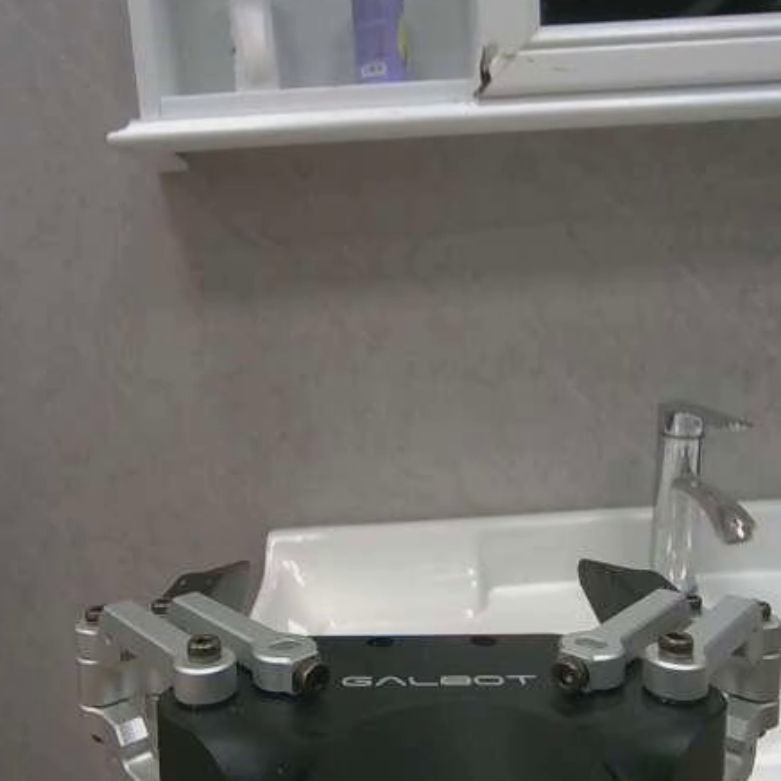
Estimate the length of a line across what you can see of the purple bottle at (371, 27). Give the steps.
Actual span ~ 4.1 cm
Endpoints: (353, 29), (403, 26)
Apparent span = sqrt((403 - 353)**2 + (29 - 26)**2) = 50 px
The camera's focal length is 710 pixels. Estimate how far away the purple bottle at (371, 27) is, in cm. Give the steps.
Depth = focal length * actual span / apparent span = 710 * 4.1 / 50 = 58.2 cm
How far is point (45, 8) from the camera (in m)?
0.641
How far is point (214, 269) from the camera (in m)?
0.684
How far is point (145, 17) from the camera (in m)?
0.549
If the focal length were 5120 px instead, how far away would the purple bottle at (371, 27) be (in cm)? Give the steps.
Depth = focal length * actual span / apparent span = 5120 * 4.1 / 50 = 419.8 cm
